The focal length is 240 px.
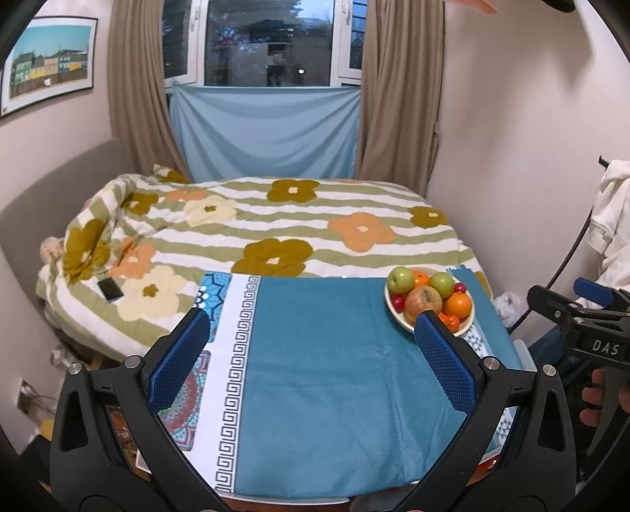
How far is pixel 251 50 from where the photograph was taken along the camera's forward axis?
46.62 inches

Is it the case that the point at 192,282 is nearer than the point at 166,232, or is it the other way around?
the point at 192,282

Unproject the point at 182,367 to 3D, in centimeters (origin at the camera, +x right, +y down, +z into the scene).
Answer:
(-5.1, 4.9, 7.5)

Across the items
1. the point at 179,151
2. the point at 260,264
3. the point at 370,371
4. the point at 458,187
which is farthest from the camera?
the point at 179,151

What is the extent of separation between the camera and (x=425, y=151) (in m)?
1.411

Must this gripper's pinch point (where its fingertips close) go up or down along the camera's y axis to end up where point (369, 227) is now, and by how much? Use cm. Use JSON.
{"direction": "up", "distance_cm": 9.6}

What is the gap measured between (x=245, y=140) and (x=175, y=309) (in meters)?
1.255

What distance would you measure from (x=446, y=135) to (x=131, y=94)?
207.5 centimetres

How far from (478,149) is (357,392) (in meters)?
1.266

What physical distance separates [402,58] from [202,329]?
162.1cm

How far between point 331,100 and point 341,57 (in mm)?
326

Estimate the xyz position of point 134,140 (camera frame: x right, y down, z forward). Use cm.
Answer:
(-125.6, -71.2, 124.7)

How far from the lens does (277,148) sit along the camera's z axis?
61.96 inches

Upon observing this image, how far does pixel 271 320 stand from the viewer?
42.6 centimetres

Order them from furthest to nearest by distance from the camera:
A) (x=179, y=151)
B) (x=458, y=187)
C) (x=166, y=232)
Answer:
1. (x=179, y=151)
2. (x=458, y=187)
3. (x=166, y=232)

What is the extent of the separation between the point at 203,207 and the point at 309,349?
0.948 m

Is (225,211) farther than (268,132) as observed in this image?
No

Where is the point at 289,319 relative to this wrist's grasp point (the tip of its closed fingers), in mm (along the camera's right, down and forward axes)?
(-43, 108, 301)

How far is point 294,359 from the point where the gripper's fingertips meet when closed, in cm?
28.2

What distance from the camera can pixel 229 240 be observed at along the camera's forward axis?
3.068 feet

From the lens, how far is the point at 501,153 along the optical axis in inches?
32.58

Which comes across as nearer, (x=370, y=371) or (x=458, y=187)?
(x=370, y=371)

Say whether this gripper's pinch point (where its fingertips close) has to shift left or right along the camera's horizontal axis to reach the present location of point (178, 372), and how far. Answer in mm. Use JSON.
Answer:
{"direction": "left", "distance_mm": 51}

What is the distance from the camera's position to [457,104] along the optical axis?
3.544 ft

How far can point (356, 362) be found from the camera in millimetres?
360

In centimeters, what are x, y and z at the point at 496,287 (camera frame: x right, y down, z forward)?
(87.8, 22.0, 90.0)

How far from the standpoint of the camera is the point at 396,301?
43.3 centimetres
